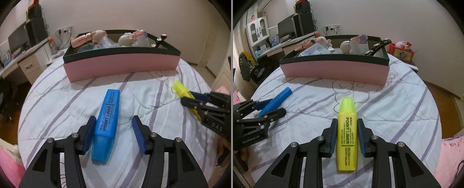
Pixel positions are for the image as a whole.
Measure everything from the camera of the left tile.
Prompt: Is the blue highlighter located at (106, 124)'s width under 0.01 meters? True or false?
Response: false

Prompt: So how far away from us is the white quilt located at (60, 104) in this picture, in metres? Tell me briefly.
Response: Its depth is about 0.132 meters.

